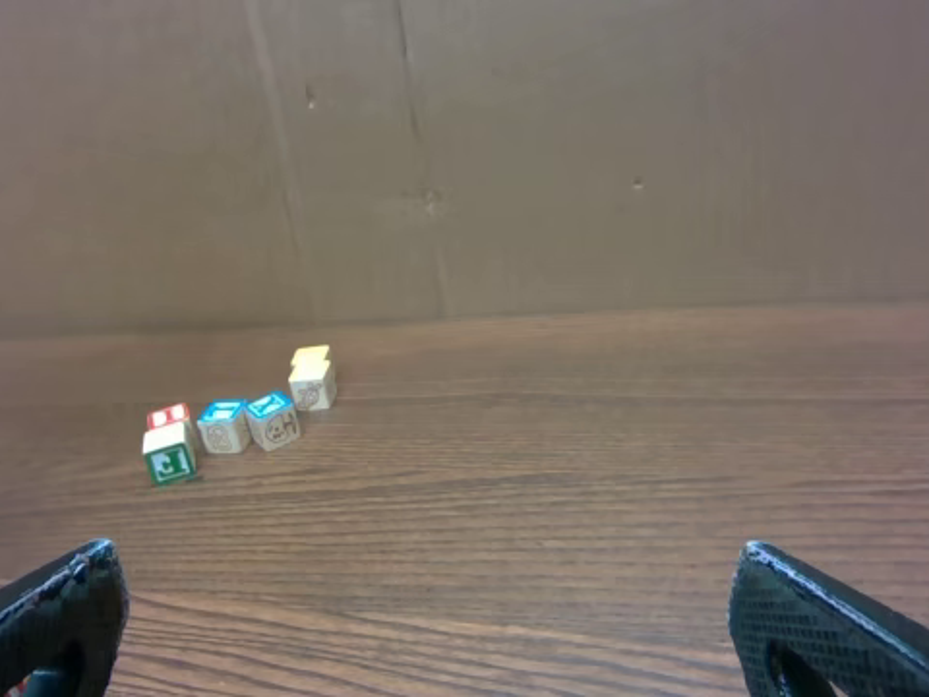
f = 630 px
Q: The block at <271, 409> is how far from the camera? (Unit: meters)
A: 0.470 meters
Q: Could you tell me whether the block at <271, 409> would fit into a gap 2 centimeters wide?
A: no
